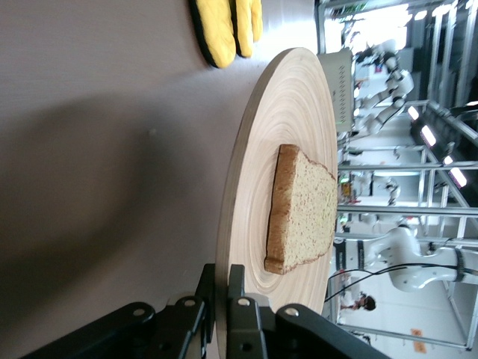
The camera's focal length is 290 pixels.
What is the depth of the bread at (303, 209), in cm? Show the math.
Physical size ≈ 9.9 cm
Opposite edges: (297, 264), (309, 159)
Size in the image = √((309 - 297)² + (264 - 159)²) = 106 px
Depth = focal length · physical size / size in the image = 290 · 9.9 / 106 = 27.1 cm
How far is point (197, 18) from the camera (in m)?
0.333
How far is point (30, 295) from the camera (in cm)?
16.7
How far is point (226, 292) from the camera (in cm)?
13.5
